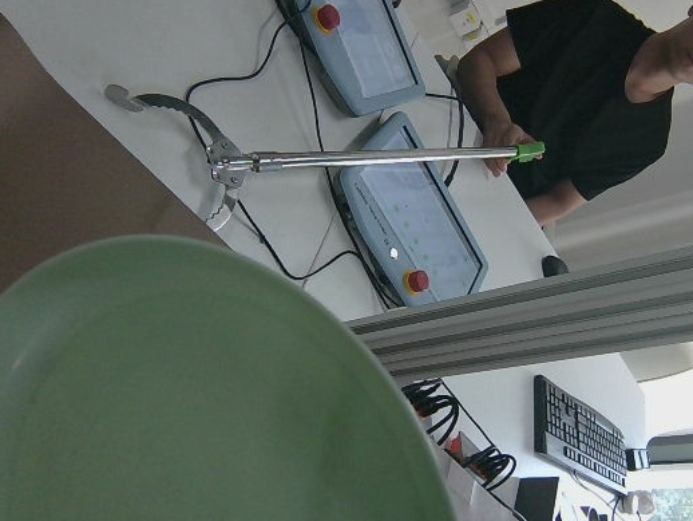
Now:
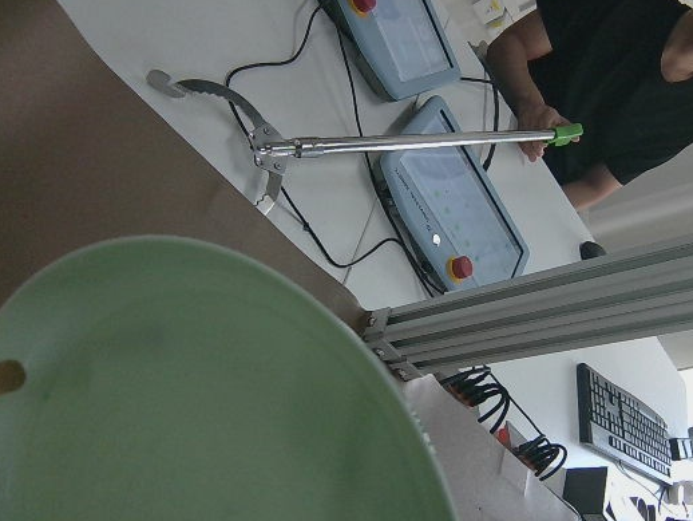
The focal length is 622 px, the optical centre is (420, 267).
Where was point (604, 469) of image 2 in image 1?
[555, 479]
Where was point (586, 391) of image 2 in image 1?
[542, 402]
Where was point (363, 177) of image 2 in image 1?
[322, 191]
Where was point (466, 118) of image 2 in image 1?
[429, 134]
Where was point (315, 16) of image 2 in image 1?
[279, 32]
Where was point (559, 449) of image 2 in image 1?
[509, 459]
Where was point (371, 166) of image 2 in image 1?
[331, 180]
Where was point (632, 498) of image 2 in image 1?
[583, 508]
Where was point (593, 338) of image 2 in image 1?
[524, 357]
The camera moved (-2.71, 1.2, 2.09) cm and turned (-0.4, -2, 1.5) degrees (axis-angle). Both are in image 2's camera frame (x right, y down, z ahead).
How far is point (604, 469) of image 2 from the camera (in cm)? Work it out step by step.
Same point in image 1: (555, 479)
Lens distortion: small
Corrected for the turn = (555, 479) rotated by (0.4, 2, -1.5) degrees = (583, 472)
Shift in x = 583 − 604 = -21 px
Pixels from centre = 583 − 420 = 163 px
Depth = (focal length × move right − pixels from centre × move ahead) ÷ shift = (622 × (-2.71) − 163 × 2.09) ÷ (-21) = (-1685.62 − 340.67) ÷ (-21) = -2026.29 ÷ (-21) = 96.5 cm
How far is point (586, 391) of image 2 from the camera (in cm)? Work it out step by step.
Same point in image 1: (542, 402)
Lens distortion: small
Corrected for the turn = (542, 402) rotated by (0.4, 2, -1.5) degrees = (568, 395)
Shift in x = 568 − 586 = -18 px
Pixels from centre = 568 − 420 = 148 px
Depth = (focal length × move right − pixels from centre × move ahead) ÷ shift = (622 × (-2.71) − 148 × 2.09) ÷ (-18) = (-1685.62 − 309.32) ÷ (-18) = -1994.94 ÷ (-18) = 110.8 cm
